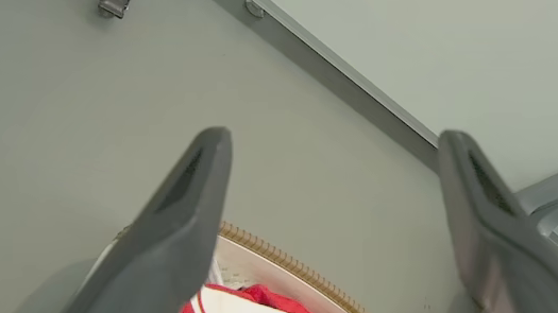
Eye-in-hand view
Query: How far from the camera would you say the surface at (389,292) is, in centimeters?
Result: 75.3 centimeters
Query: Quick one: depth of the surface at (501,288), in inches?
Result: 3.0 inches
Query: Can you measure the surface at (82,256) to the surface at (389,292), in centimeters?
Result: 42.9 centimeters
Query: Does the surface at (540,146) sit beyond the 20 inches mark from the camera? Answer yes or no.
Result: Yes
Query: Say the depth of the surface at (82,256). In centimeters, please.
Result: 52.7 centimeters
